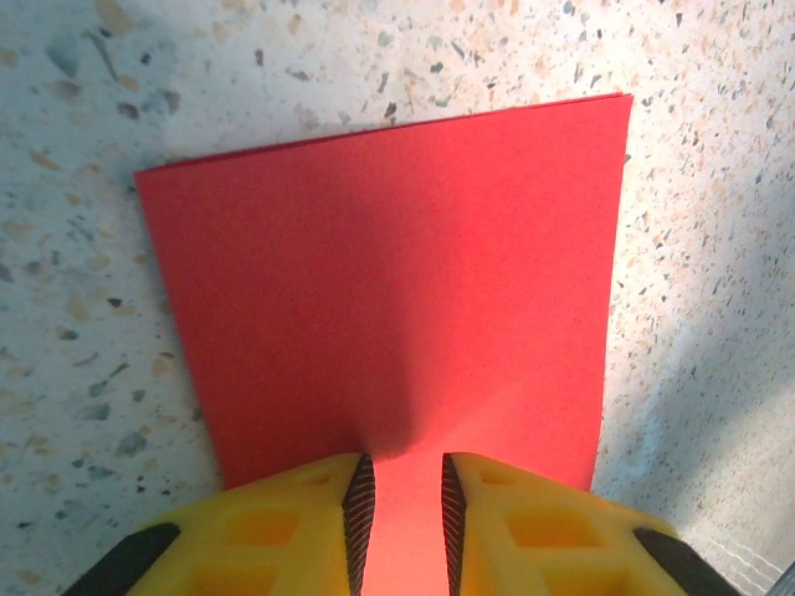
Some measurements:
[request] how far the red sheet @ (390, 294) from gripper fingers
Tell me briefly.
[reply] Straight-line range from the fingertips to the red sheet @ (390, 294): 36mm.
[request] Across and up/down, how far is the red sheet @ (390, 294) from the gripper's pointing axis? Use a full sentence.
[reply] The sideways and vertical offset from the gripper's axis to the red sheet @ (390, 294) is 3mm left and 36mm up.
